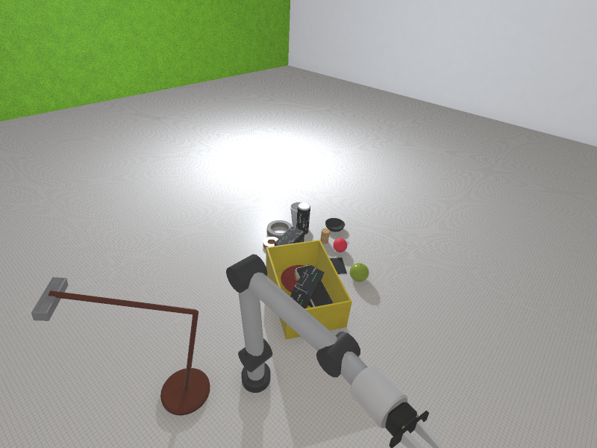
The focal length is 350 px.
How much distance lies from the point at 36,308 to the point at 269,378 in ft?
1.857

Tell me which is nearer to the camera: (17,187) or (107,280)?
(107,280)

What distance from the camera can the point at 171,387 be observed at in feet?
3.010

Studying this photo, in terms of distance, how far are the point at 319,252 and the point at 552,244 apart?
3.482ft

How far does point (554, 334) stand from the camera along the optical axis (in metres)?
1.144

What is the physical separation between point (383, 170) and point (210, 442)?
5.265ft

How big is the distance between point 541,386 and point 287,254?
2.791ft

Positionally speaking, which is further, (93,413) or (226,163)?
(226,163)

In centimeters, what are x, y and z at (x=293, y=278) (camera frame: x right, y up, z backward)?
(-1.8, -19.6, -127.6)

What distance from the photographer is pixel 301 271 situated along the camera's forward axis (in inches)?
45.02

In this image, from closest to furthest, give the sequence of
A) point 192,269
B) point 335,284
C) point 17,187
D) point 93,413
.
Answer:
1. point 93,413
2. point 335,284
3. point 192,269
4. point 17,187

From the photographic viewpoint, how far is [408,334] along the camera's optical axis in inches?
43.89

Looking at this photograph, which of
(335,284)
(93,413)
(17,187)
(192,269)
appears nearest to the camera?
(93,413)

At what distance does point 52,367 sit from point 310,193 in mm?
1224

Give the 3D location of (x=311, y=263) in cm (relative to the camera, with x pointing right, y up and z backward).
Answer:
(4.9, -14.8, -133.4)

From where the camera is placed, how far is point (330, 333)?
0.693 m

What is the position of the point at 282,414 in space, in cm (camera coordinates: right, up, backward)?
(-4.1, -48.2, -89.5)

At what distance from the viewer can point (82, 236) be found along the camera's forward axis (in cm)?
141.2

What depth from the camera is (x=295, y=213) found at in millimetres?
1500

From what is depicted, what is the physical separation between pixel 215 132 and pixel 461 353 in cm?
192.3

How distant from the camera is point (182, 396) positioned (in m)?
0.899

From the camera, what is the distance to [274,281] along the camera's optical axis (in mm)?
1137

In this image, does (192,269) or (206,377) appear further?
(192,269)
